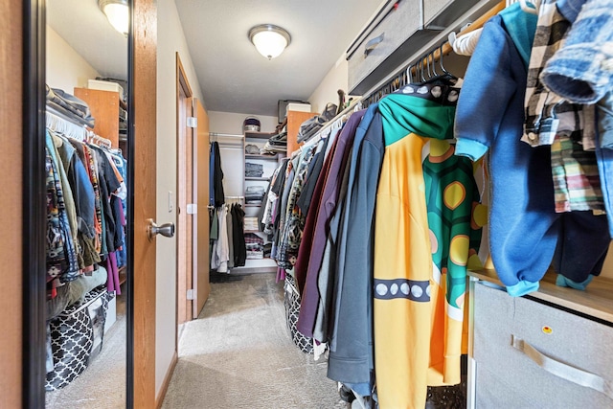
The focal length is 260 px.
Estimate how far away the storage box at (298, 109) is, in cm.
288.9
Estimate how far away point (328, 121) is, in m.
1.462
